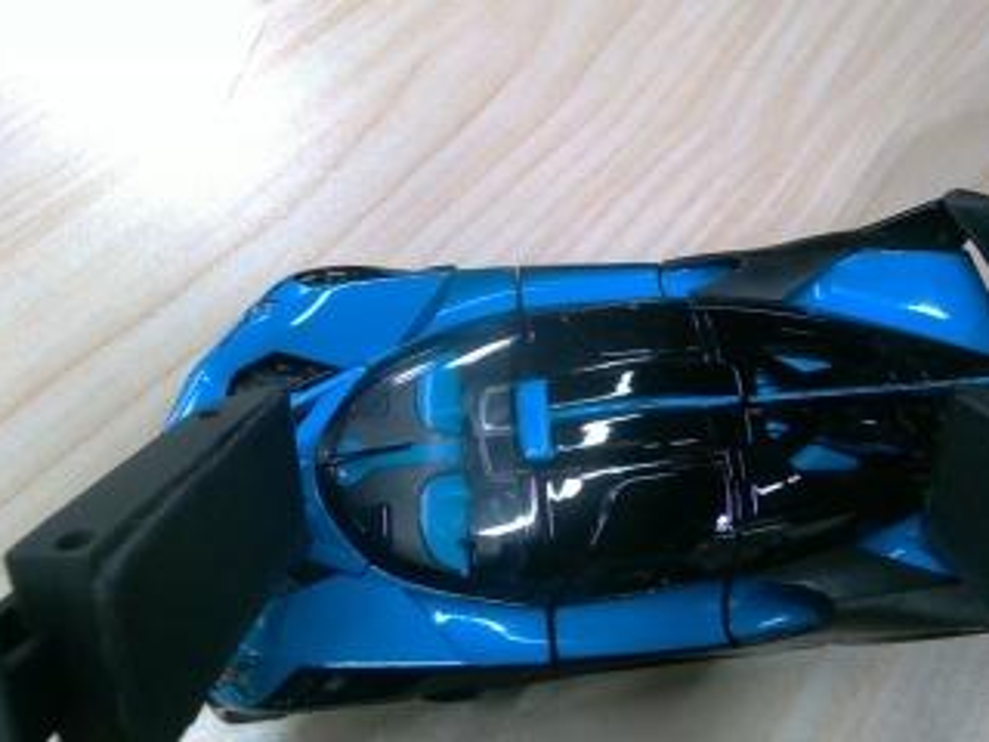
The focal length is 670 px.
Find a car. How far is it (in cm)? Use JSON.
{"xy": [616, 449], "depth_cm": 8.7}
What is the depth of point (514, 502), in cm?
8.8
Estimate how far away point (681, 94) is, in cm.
16.6
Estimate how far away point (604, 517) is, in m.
0.09
